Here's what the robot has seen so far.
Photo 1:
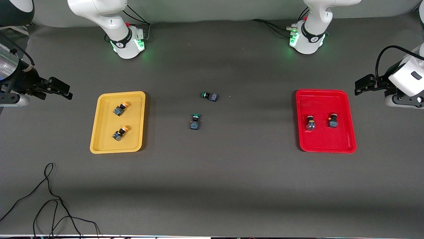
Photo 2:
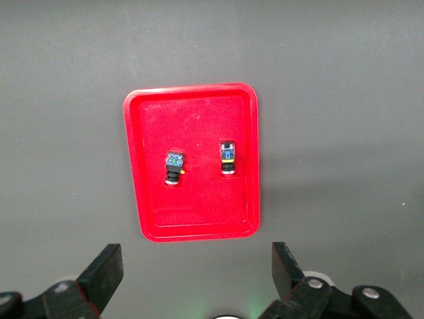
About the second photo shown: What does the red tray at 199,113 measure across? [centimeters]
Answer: 26.5 cm
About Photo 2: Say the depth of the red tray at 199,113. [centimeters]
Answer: 53.4 cm
